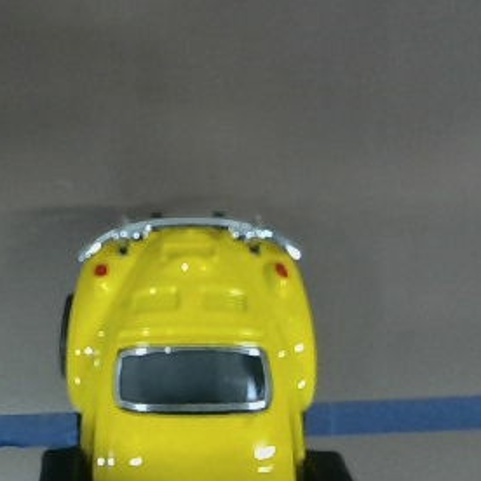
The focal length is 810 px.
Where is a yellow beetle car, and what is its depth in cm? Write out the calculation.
Position in the image: (185, 342)
Endpoints: (81, 420), (302, 420)
Size in pixels = 302 − 81 = 221 px
True size ≈ 3.9 cm
Distance from the camera = focal length × true size ÷ size in pixels = 810 × 3.9 ÷ 221 = 14.3 cm
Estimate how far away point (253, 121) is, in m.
0.17
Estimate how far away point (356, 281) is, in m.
0.18
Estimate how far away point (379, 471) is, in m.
0.20
